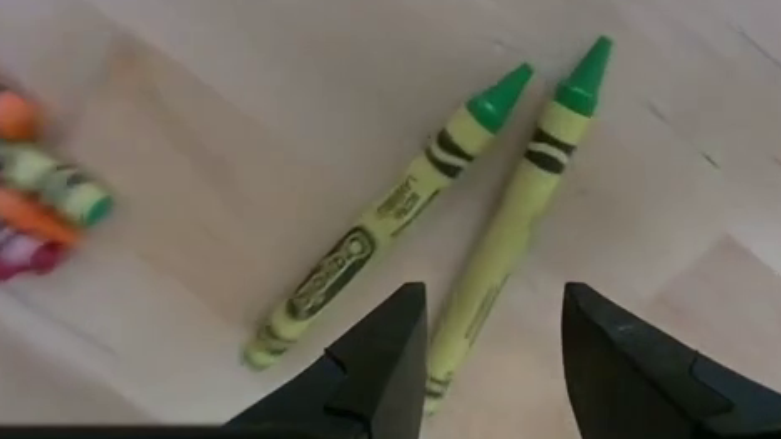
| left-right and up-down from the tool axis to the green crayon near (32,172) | left 0.101 meters, up 0.025 meters |
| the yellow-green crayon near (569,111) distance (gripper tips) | 0.041 meters |
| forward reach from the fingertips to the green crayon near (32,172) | 0.015 meters |
